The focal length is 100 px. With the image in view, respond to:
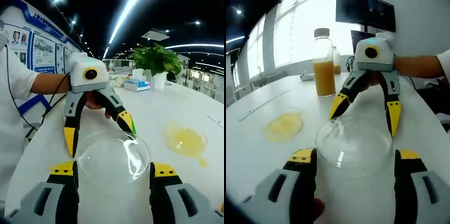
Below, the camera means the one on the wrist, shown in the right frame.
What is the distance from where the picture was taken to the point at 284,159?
0.13 meters

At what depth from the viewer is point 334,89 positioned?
12.95 inches

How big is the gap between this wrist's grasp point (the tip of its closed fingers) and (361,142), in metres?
0.02

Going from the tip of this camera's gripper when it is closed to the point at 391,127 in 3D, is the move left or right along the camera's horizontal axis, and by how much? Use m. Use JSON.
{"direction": "right", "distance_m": 0.065}

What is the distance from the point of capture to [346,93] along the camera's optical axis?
19.6cm

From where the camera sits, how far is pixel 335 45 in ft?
3.52

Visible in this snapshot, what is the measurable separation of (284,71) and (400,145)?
204.2cm

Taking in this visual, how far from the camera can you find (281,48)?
4.556 ft

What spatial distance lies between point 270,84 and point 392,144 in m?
0.95

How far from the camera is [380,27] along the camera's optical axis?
605 mm

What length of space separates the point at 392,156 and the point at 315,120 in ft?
0.53

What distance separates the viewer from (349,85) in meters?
0.20

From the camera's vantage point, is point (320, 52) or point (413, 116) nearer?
point (413, 116)

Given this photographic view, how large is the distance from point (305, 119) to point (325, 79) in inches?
5.74

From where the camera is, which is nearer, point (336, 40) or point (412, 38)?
point (412, 38)

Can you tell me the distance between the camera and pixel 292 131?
0.604ft

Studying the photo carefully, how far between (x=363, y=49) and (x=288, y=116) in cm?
23.3

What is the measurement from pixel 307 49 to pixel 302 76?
99.4 centimetres

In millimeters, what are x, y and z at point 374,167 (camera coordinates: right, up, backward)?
(42, -70, -103)

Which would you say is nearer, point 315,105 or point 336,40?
point 315,105

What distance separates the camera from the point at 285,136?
6.79 inches

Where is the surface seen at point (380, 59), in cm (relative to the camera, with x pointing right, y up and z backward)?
(7.9, 10.0, -15.8)

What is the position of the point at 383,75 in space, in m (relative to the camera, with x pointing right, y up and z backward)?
(0.089, 0.074, -0.175)

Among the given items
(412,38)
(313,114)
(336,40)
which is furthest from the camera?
(336,40)

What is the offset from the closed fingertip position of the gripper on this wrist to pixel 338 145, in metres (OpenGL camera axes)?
(-0.017, -0.004, -0.018)

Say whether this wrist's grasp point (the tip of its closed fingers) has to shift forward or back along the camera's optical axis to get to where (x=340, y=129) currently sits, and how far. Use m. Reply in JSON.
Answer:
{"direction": "forward", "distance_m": 0.048}

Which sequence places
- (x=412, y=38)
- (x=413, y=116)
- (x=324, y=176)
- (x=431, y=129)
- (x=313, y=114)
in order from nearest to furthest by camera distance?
(x=324, y=176), (x=431, y=129), (x=413, y=116), (x=313, y=114), (x=412, y=38)
